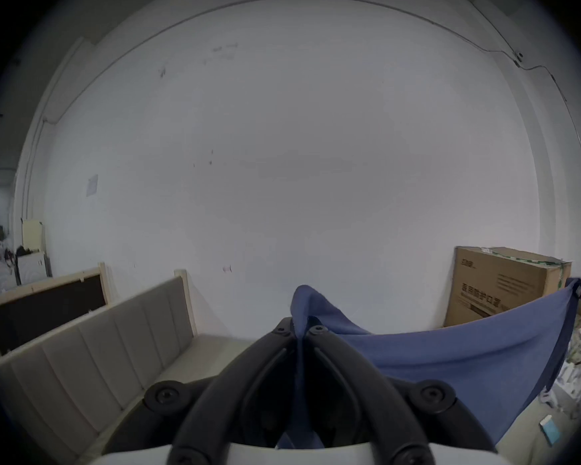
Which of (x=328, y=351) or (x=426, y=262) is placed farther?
(x=426, y=262)

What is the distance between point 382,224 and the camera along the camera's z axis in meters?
0.839

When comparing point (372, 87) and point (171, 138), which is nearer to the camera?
point (372, 87)

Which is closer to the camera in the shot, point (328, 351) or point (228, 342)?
point (328, 351)

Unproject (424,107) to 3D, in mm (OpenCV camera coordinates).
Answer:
(775, -750, 770)

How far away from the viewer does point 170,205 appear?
921mm

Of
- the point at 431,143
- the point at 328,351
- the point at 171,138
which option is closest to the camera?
the point at 328,351

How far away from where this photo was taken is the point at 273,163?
869 mm

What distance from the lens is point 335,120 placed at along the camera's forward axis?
0.830m

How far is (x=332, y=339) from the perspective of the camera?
0.079 metres

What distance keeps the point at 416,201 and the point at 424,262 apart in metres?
0.326

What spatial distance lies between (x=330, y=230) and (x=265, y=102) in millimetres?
749

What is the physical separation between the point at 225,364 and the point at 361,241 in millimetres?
857

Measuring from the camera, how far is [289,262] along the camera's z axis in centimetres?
88.6

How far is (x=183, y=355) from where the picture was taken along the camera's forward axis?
71.7 cm

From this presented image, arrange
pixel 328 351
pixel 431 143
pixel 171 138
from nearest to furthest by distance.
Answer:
1. pixel 328 351
2. pixel 431 143
3. pixel 171 138

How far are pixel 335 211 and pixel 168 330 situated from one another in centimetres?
97.1

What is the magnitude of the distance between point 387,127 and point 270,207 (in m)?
0.731

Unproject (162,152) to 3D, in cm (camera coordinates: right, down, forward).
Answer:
(-76.3, -48.6, 90.8)

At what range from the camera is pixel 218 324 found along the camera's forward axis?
36.67 inches

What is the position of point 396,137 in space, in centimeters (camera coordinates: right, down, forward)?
(54.3, -50.3, 80.4)

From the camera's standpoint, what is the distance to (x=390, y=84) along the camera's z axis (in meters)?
0.785

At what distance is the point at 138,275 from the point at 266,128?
3.884 feet
